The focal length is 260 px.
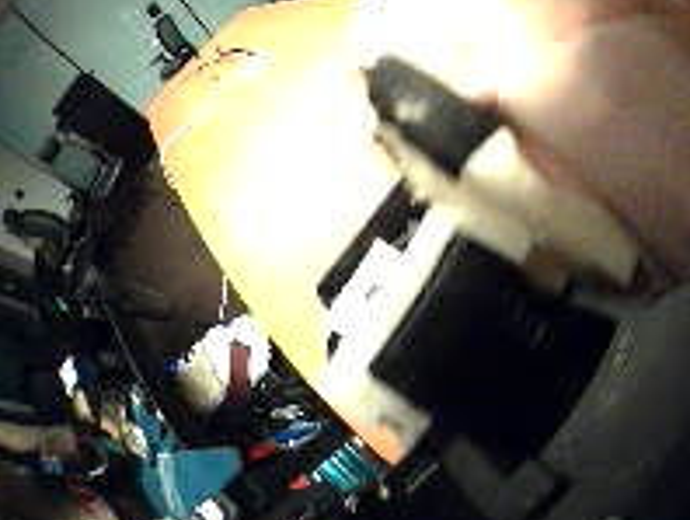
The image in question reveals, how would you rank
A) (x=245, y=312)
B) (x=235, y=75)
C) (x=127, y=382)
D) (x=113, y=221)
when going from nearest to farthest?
(x=127, y=382), (x=235, y=75), (x=245, y=312), (x=113, y=221)

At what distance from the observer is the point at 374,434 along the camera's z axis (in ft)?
1.547

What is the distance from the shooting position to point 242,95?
0.910 meters

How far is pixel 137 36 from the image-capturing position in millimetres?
2480

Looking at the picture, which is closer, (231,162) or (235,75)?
(231,162)

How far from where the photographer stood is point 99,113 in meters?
1.802

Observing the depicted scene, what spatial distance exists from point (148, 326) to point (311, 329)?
2.078 metres

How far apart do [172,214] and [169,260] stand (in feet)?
1.505

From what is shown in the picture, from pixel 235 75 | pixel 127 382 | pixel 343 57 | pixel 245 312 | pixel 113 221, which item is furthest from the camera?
pixel 113 221

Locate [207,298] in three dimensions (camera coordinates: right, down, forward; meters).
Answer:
(-0.944, 0.298, 1.716)

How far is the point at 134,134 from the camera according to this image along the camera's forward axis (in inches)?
91.10

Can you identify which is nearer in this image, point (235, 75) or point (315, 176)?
point (315, 176)

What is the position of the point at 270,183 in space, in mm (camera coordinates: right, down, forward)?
(-216, -215, 714)

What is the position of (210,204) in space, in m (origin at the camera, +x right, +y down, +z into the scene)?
(-0.438, -0.169, 0.783)

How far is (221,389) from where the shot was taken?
1.034 meters

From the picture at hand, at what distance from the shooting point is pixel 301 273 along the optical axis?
1.997ft

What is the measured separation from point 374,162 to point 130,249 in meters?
2.829

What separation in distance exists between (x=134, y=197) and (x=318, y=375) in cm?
330.1

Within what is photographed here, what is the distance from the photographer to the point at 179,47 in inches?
93.71

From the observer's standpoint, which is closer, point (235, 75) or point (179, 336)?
point (235, 75)

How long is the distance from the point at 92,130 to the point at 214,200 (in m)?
2.714

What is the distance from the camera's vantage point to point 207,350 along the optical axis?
1122 millimetres

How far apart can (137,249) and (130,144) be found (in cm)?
133.8
